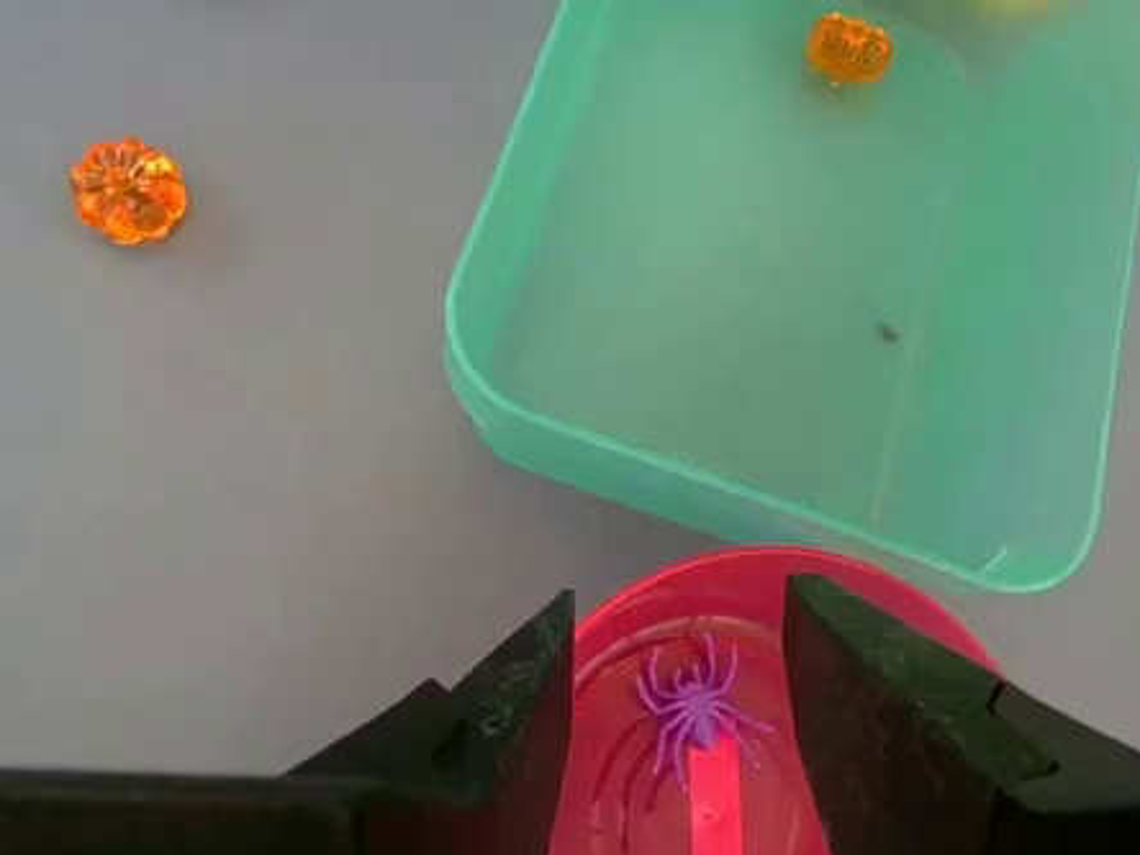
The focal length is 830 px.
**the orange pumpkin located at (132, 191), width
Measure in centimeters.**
My estimate is 2.3cm.

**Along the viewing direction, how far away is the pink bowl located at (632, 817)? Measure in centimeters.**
I'd estimate 19.0cm.

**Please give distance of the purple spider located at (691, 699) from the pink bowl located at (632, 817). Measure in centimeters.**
Close to 3.0cm.

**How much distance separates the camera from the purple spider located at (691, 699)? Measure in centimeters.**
Depth: 19.4cm.

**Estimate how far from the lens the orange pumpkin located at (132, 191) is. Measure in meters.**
I'd estimate 0.188m.

